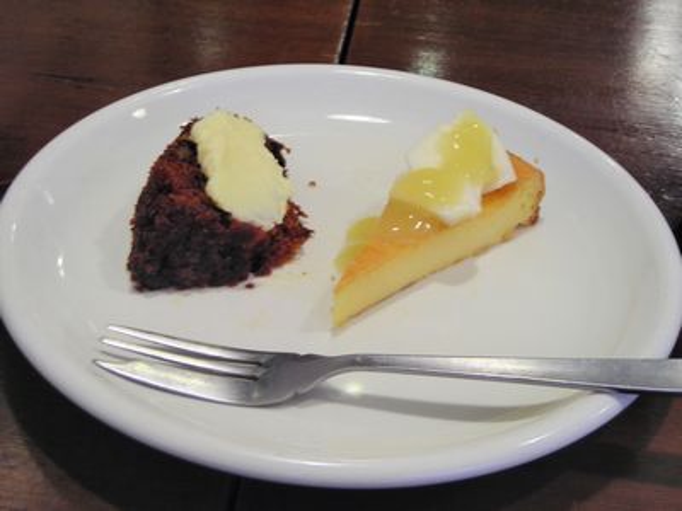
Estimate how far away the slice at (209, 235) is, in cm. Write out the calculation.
Opposite edges: (131, 231), (311, 231)
True size ≈ 6.3 cm
Apparent size = 311 - 131 = 180 px
Focal length ≈ 1280 px
Distance from the camera = focal length × true size / apparent size = 1280 × 6.3 / 180 = 44.8 cm
